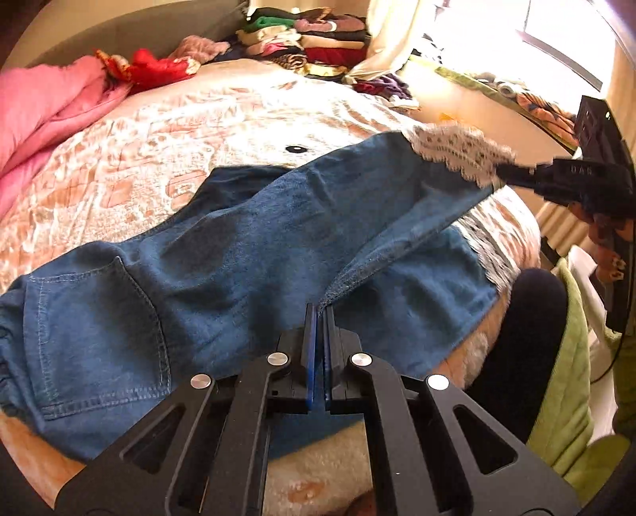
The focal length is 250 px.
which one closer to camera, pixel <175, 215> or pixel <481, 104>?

pixel <175, 215>

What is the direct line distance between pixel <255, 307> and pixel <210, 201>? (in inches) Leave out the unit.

4.2

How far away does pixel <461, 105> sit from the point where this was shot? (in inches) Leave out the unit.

48.8

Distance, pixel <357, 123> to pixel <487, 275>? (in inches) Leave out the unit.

13.7

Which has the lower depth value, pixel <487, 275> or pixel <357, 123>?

pixel <487, 275>

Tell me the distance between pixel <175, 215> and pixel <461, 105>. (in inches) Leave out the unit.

71.6

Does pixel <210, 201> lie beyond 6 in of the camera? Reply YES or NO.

YES.

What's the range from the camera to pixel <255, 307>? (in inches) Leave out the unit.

5.6

